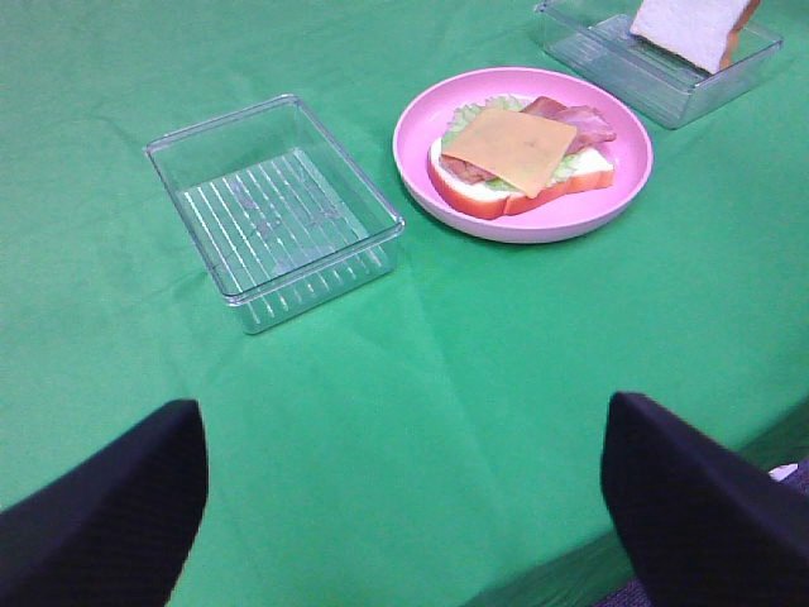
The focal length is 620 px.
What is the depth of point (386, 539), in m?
0.345
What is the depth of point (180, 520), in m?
0.107
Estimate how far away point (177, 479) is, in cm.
10.5
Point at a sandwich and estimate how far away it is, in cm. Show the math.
Location: (510, 154)
Endpoints: (428, 176), (611, 126)
Span in the image = √((611 - 428)² + (176 - 126)²) = 190 px
Real span ≈ 15.9 cm
Depth = focal length × real span / span in the image = 620 × 15.9 / 190 = 51.9 cm
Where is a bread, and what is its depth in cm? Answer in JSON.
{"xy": [698, 30], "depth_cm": 61.0}
